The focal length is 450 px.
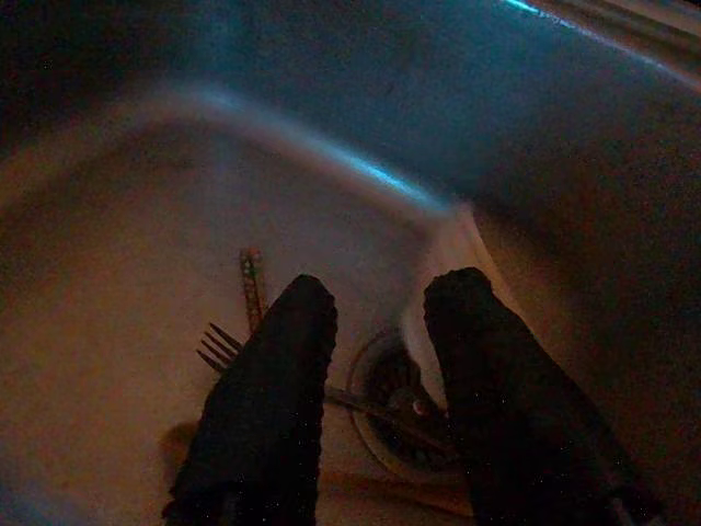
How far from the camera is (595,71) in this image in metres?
0.25

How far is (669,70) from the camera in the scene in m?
0.24

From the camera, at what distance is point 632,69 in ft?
0.79

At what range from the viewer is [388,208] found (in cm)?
36.0

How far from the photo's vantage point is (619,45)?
24.4 cm

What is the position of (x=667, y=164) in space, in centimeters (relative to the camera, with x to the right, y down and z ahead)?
(18.1, -5.3, 24.4)

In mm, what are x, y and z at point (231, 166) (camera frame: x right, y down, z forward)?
(-95, -76, 360)

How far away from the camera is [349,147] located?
36.2cm

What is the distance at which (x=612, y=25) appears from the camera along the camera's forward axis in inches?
9.89

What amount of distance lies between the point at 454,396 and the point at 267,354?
3.6 cm

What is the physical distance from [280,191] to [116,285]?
0.456 ft

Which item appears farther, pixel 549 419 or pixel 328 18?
pixel 328 18

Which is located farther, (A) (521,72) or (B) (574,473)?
(A) (521,72)

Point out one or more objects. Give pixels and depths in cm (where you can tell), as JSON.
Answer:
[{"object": "slim gold-coloured stick-like utensil", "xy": [251, 287], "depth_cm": 30.6}, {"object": "round drain", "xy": [394, 384]}, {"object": "thin metal fork", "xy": [218, 349]}]

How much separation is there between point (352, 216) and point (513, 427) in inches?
11.73

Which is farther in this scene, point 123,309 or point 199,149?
point 199,149

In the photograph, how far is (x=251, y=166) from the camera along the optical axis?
0.36m

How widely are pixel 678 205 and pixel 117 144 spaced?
383 millimetres
